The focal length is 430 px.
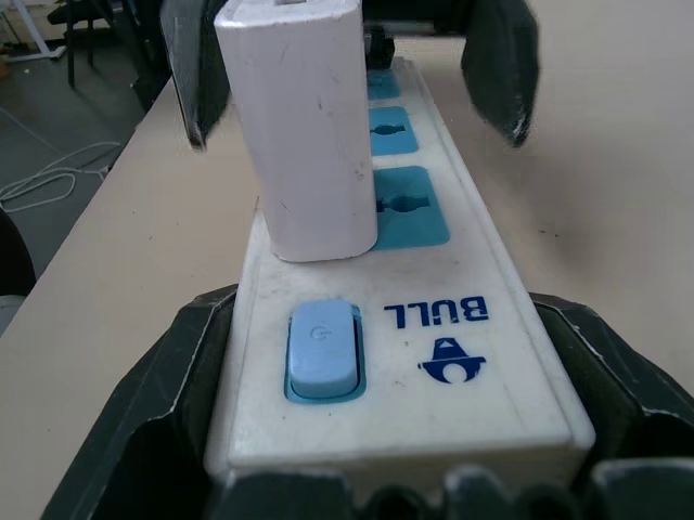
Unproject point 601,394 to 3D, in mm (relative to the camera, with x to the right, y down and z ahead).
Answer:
(39, 21, 64)

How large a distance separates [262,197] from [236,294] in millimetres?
20

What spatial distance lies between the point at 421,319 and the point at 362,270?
1.7 centimetres

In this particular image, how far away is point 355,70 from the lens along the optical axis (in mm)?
69

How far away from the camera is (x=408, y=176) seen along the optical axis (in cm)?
10.8

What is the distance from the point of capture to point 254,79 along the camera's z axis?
0.07 meters

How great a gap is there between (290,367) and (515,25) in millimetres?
105

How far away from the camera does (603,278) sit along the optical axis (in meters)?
0.13

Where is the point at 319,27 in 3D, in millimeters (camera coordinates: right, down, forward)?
(-3, -35, 65)

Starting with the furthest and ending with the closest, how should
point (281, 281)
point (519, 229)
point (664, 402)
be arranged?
point (519, 229) → point (281, 281) → point (664, 402)

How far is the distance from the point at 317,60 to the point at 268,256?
0.04 metres

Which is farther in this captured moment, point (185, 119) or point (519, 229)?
point (519, 229)

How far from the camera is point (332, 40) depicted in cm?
6.6

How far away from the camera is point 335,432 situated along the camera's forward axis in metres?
0.06

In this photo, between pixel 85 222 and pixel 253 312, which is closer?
pixel 253 312

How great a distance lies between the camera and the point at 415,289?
81 mm

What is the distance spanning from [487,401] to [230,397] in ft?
0.13

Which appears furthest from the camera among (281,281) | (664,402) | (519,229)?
(519,229)

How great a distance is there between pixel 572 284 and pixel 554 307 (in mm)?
62

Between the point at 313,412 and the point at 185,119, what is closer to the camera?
the point at 313,412

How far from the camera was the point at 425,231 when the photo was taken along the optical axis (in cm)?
9.2

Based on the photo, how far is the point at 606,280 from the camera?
0.13 meters

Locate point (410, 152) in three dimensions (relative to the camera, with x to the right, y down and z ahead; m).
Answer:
(0.019, -0.030, 0.119)
